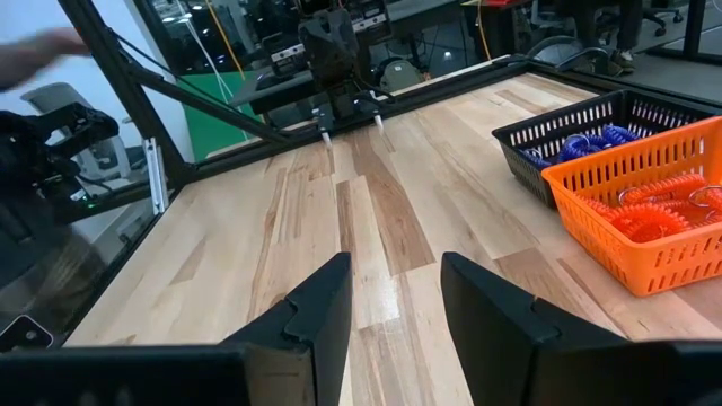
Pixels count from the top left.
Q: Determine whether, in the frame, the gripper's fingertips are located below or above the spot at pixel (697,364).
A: In the frame, the gripper's fingertips are above the spot at pixel (697,364).
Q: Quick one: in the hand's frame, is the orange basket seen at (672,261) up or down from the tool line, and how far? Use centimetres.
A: It's 5.2 centimetres down in the gripper's frame.
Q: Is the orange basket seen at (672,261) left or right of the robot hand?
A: Right, I think.
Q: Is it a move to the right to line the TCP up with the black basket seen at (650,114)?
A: yes
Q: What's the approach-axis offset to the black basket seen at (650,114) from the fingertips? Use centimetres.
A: Roughly 27.8 centimetres.
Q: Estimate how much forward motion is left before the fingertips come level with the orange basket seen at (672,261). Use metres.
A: 0.097 metres or so.
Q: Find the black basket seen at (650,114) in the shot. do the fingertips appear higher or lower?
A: In the shot, the fingertips appear lower than the black basket seen at (650,114).
